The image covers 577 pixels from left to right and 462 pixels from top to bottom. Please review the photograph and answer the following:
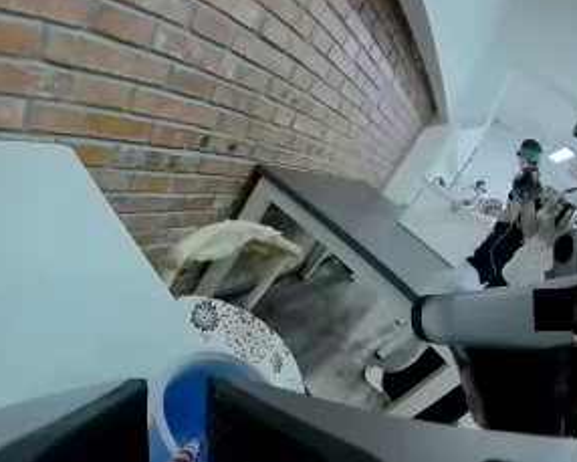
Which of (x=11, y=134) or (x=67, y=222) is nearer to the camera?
(x=67, y=222)

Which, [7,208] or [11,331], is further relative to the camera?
[7,208]

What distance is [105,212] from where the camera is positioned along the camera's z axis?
34.2 cm

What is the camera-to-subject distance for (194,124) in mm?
659

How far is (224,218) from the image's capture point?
1032mm

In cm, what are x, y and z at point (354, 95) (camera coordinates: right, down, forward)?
(27.4, -52.0, 119.1)

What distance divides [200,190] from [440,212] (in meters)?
1.023

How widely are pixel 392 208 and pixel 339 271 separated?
4.043ft

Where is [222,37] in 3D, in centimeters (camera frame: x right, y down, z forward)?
(-11.3, -40.6, 57.0)

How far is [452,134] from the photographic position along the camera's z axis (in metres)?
2.420

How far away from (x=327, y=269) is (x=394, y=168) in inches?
38.58

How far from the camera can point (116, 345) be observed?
0.216m

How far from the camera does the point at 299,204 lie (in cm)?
92.3

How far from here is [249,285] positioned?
5.628 ft

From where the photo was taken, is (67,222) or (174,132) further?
(174,132)

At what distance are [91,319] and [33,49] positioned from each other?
16.13 inches

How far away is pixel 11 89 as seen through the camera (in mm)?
303
